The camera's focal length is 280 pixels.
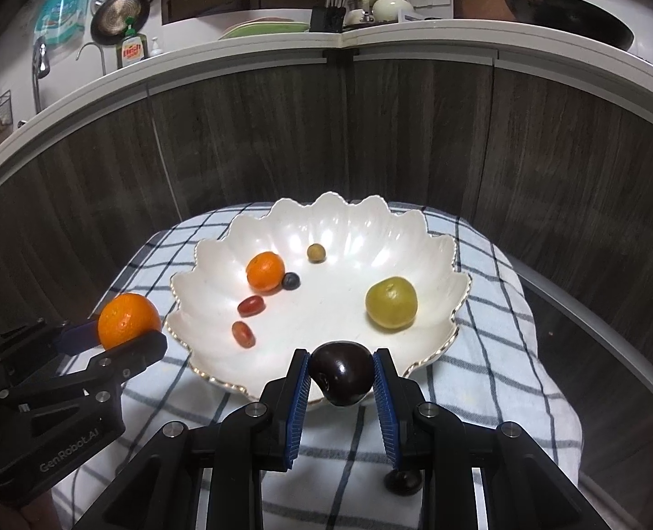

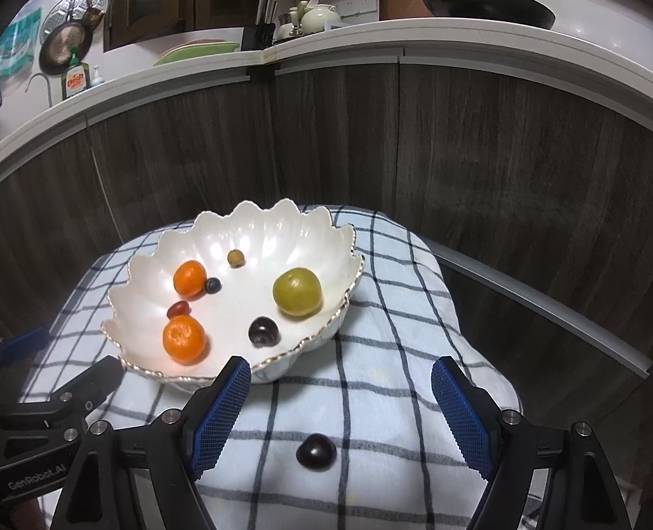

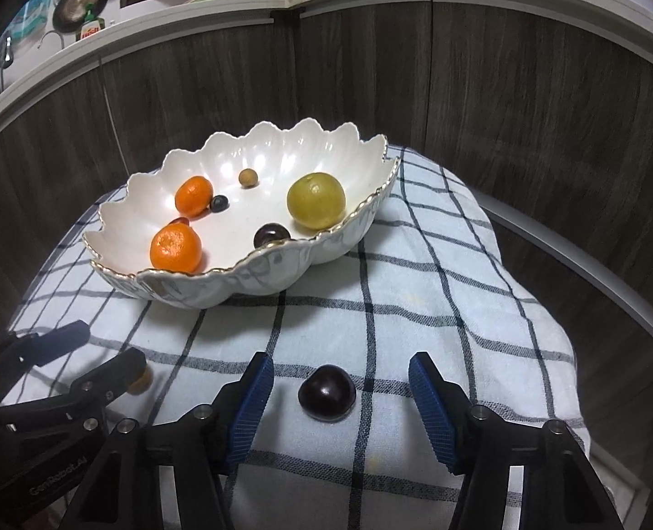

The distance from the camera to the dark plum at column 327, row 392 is 12.0 cm.
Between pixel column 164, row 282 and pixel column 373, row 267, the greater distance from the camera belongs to pixel column 373, row 267.
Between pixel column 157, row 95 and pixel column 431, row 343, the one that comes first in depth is pixel column 431, row 343.
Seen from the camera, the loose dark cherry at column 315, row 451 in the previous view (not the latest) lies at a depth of 15.7 cm.
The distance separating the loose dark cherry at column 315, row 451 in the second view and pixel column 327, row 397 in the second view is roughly 5.7 cm.
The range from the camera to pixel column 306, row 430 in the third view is 12.3 cm.
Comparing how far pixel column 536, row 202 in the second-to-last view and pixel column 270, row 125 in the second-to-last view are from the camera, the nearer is pixel column 536, row 202 in the second-to-last view.
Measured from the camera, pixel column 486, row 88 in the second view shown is 28.1 cm away.
